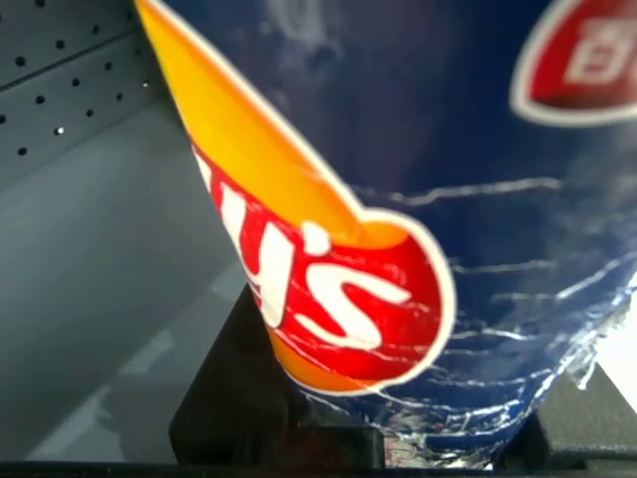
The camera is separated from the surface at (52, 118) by 292 millimeters.
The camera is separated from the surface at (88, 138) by 318 millimeters.
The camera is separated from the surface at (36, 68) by 270 millimeters.
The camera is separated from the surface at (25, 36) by 257 millimeters.
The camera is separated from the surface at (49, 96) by 285 millimeters.
